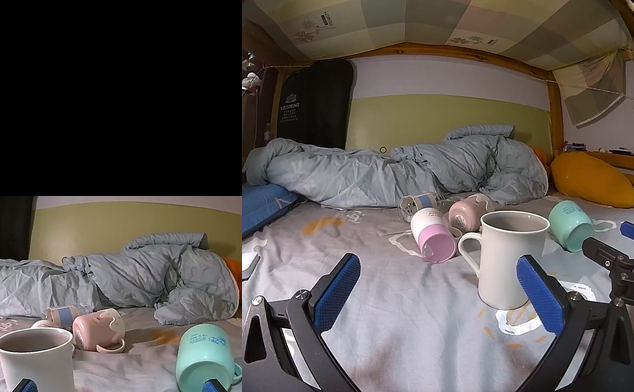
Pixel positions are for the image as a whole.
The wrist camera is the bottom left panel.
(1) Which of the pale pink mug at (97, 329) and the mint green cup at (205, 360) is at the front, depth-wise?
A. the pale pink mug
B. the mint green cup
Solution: B
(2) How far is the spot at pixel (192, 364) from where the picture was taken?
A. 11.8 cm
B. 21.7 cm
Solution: B
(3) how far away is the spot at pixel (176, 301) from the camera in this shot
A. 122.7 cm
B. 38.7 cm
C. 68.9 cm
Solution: C
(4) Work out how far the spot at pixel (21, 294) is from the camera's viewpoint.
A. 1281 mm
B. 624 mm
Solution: B
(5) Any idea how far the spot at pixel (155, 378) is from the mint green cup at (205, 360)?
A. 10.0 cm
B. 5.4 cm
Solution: A
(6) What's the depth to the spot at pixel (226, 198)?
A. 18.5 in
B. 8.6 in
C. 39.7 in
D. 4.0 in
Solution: C
